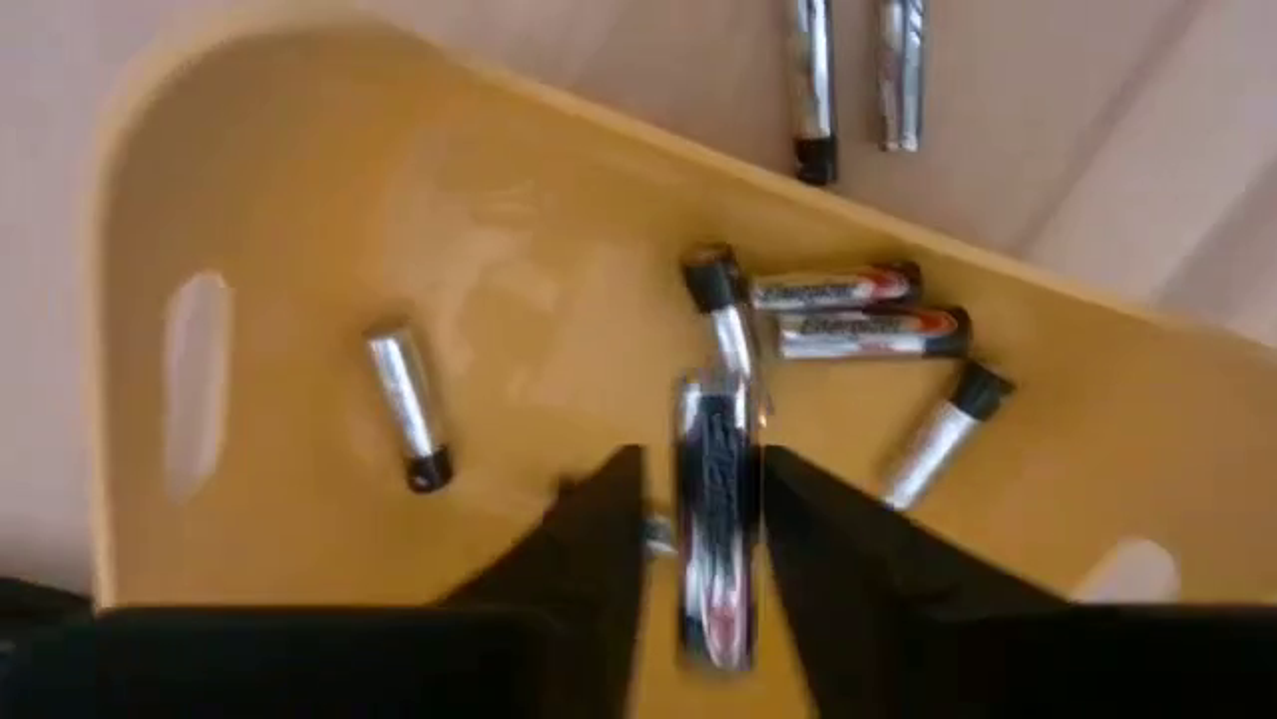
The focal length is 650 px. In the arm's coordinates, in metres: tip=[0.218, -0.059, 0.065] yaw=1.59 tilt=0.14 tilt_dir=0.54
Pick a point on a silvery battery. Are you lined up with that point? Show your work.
Silvery battery: at (713, 500)
Spot straight below the gripper: (703, 479)
Offset right in the picture: about 0.000 m
Offset up in the picture: about 0.003 m
Picture right, in the arm's axes = (cos(yaw), sin(yaw)) = (cos(1.59), sin(1.59)) = (-0.019, 1.000)
Picture up, in the arm's axes = (-sin(yaw), cos(yaw)) = (-1.000, -0.019)
Move = offset right * picture right + offset up * picture up = 0.000 * (-0.019, 1.000) + 0.003 * (-1.000, -0.019) = (-0.003, 0.000) m
Target = tip + move = (0.218, -0.059) + (-0.003, 0.000) = (0.215, -0.059) m
Length of the move = sqrt((-0.003)^2 + 0.000^2) = 0.003 m
Lined up (within 0.02 m)? 0.003 < 0.02, so yes
